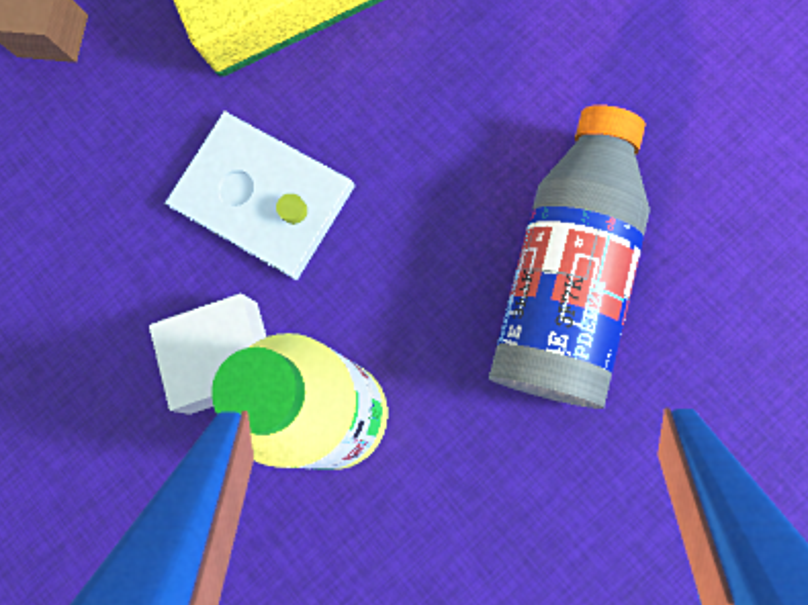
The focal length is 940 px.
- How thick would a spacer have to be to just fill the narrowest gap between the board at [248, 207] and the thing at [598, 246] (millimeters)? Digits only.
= 92
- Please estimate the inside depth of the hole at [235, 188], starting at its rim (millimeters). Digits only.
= 4
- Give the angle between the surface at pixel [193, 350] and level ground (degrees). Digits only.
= 0
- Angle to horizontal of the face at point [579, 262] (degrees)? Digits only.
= 3
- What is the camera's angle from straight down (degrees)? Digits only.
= 14
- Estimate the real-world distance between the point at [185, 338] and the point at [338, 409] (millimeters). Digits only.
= 118
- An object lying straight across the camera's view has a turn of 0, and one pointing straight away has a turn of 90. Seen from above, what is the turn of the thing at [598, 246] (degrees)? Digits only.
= 74
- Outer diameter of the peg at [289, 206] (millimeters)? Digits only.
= 14
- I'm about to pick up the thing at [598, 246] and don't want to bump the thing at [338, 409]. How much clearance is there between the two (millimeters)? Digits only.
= 51
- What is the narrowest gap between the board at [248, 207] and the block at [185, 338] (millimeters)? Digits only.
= 19
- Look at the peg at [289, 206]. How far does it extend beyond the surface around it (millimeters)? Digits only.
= 8
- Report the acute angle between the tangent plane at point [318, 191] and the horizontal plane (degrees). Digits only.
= 0
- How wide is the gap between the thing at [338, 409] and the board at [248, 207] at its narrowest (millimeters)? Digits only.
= 43
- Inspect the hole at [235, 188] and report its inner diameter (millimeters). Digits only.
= 19
